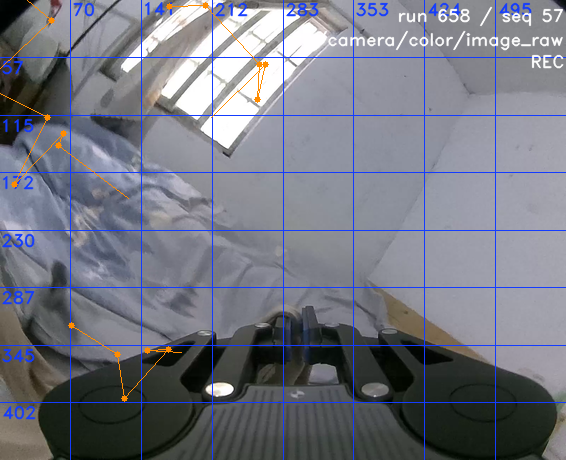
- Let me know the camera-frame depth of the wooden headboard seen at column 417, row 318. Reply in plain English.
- The distance from the camera to the wooden headboard seen at column 417, row 318 comes out to 120.2 cm.
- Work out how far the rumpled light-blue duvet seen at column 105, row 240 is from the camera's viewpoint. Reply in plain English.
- The rumpled light-blue duvet seen at column 105, row 240 appears at a camera distance of 60.2 cm.
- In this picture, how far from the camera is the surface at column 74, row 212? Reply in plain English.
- The estimated depth of the surface at column 74, row 212 from the camera is 55.0 cm.
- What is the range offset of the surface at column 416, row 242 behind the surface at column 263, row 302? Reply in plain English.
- The extra depth of the surface at column 416, row 242 over the surface at column 263, row 302 is 60.8 cm.
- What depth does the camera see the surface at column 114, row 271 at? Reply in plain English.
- The z-distance from the camera to the surface at column 114, row 271 is 56.3 cm.
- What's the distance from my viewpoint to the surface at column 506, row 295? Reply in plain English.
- Along the camera's viewing axis, the surface at column 506, row 295 is 88.5 cm out.
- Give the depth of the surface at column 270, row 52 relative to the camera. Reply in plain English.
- In camera coordinates, the surface at column 270, row 52 has a depth of 123.4 cm.
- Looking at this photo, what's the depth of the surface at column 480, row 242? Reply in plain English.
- The surface at column 480, row 242 is at a depth of 113.2 cm.
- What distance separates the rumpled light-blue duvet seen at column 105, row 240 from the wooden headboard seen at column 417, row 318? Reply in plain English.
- As the crow flies, the rumpled light-blue duvet seen at column 105, row 240 to the wooden headboard seen at column 417, row 318 is 134.5 cm.
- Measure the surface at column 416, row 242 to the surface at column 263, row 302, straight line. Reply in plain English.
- From the surface at column 416, row 242 to the surface at column 263, row 302 it is 106.7 cm.
